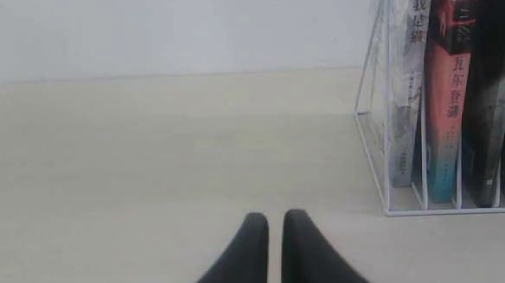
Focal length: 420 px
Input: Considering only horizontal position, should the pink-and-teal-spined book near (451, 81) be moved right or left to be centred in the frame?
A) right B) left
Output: B)
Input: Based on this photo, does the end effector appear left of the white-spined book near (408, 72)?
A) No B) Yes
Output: B)
